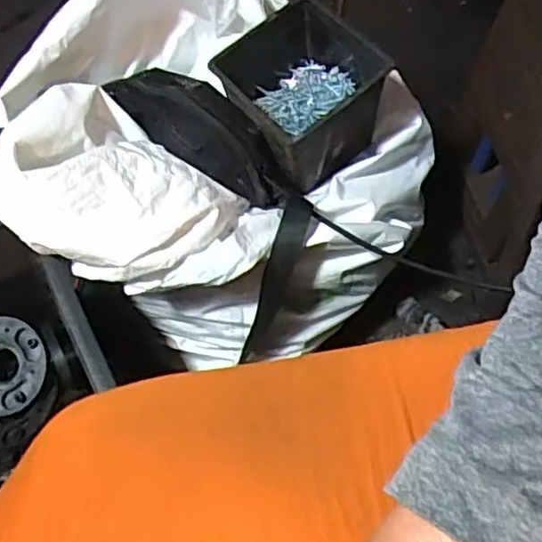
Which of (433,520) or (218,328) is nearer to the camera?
(433,520)

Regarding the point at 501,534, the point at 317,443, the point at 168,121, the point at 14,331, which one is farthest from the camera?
the point at 14,331

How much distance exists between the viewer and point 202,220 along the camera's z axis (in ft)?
1.892

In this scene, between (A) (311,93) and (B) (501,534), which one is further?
(A) (311,93)

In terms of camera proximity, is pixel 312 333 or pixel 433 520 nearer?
pixel 433 520

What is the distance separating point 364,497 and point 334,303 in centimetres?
35.6

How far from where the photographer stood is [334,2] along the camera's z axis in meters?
1.192

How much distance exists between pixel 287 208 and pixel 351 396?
0.952 feet

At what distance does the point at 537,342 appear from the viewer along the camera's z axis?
311mm

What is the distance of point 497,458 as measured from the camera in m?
0.292

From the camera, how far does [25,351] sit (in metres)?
0.667

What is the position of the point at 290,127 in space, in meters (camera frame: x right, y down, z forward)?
(0.019, -0.139, 0.638)

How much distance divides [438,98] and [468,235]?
24.6 centimetres

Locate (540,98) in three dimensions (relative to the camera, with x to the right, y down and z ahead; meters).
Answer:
(0.271, -0.174, 0.663)

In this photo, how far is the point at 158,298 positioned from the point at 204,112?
0.188 m

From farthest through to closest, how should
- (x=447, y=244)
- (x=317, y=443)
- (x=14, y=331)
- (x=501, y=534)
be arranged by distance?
(x=447, y=244), (x=14, y=331), (x=317, y=443), (x=501, y=534)

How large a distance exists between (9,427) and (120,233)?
25.9 cm

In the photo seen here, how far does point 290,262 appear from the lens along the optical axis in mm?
642

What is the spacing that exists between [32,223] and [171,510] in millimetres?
275

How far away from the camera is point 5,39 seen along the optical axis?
3.673ft

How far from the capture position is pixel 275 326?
68.6 centimetres

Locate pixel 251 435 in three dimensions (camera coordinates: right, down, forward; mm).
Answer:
(-11, 88, 360)

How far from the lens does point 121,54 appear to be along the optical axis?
27.13 inches
